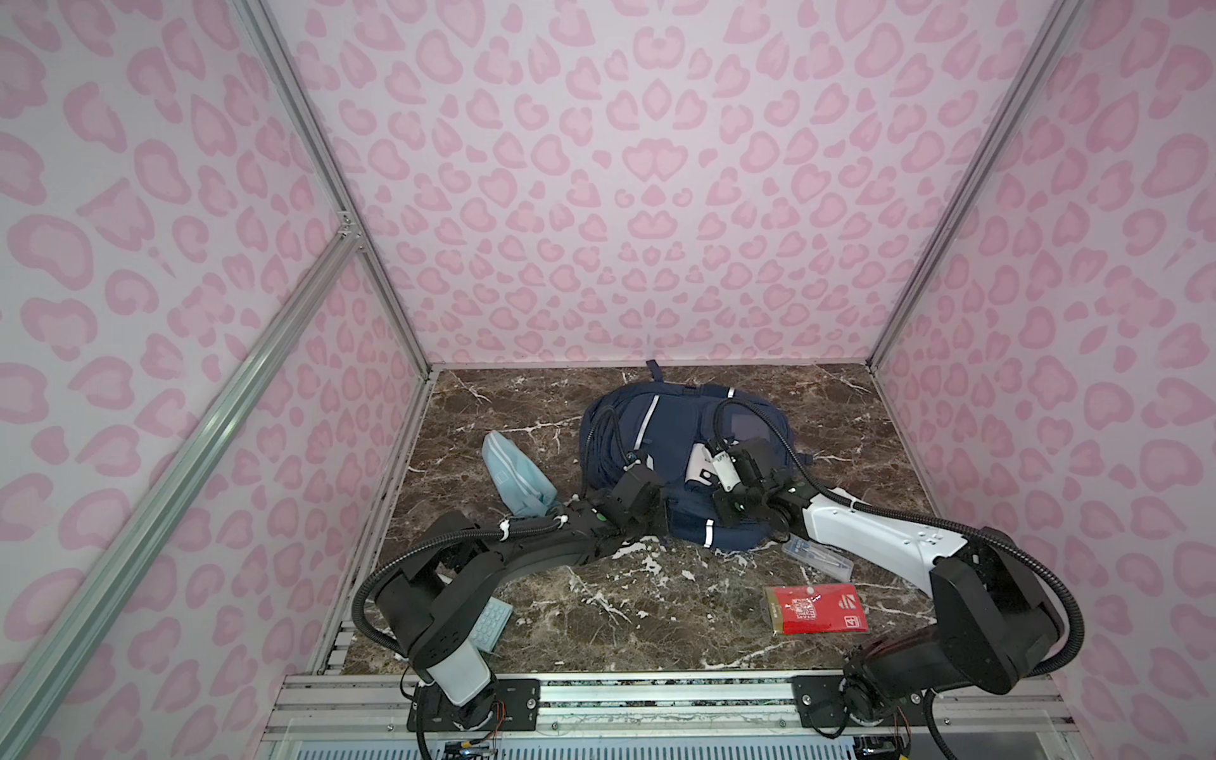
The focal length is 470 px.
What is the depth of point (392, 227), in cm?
97.7
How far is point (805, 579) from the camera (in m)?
0.88
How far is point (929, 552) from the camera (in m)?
0.48
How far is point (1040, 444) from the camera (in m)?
0.80
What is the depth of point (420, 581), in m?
0.48
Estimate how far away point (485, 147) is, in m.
0.87
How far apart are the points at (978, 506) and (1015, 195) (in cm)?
57.6
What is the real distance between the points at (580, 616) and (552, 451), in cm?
36.0
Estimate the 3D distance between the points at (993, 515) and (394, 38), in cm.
132.5
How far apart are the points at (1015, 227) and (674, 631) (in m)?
0.92
